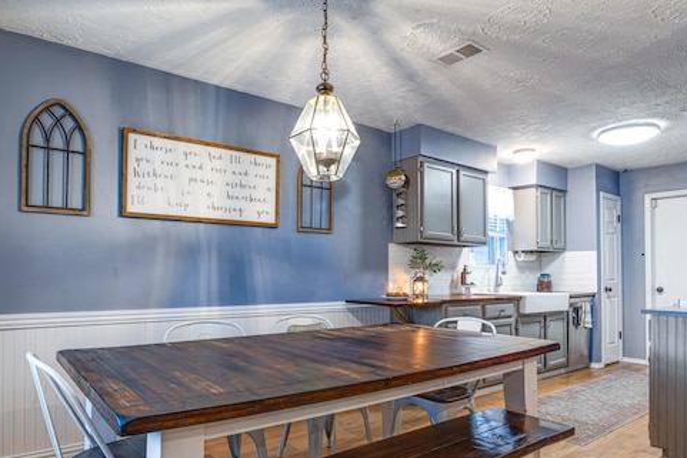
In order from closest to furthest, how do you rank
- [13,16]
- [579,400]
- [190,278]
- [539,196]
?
[13,16], [190,278], [579,400], [539,196]

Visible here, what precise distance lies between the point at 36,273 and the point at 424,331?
87.6 inches

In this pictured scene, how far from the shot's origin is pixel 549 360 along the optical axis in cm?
492

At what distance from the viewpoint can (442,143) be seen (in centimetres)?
456

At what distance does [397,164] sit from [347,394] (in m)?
3.36

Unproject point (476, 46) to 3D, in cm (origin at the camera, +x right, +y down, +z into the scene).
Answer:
(78, -108, 295)

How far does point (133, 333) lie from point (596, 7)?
3.19 metres

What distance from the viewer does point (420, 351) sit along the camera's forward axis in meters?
1.94

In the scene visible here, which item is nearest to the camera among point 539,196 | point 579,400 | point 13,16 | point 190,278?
point 13,16

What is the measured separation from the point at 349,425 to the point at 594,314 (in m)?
3.77

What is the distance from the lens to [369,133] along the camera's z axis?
4397 millimetres

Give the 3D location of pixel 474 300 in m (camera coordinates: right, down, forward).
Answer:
(1.15, 0.64, 4.21)

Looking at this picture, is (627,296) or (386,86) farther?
(627,296)

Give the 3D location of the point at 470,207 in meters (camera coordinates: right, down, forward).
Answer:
(1.25, -0.20, 4.81)

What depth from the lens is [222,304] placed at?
3260 millimetres

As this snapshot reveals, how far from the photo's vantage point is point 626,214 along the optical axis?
6200mm

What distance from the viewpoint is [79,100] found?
9.08 feet

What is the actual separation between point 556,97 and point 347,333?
2606 mm

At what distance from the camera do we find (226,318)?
10.7 ft

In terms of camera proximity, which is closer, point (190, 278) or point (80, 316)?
point (80, 316)

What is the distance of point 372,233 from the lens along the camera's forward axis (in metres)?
4.34

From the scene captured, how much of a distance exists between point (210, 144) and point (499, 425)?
2.51 m

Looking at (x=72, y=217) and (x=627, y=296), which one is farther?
(x=627, y=296)
